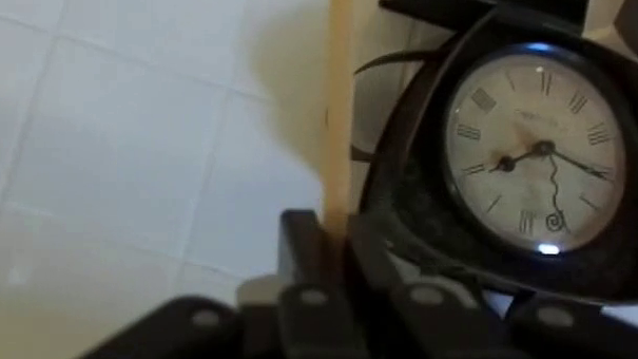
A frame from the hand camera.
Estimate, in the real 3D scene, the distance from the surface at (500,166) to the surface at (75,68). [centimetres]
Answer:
25.7 cm
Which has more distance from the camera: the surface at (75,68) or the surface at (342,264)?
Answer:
the surface at (75,68)
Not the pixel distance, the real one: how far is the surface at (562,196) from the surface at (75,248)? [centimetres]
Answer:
28.5 cm
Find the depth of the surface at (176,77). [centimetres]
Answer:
46.8 cm
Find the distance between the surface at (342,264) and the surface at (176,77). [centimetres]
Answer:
34.2 cm
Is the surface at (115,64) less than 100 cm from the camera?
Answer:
yep
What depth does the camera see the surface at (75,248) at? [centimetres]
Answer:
42.6 cm
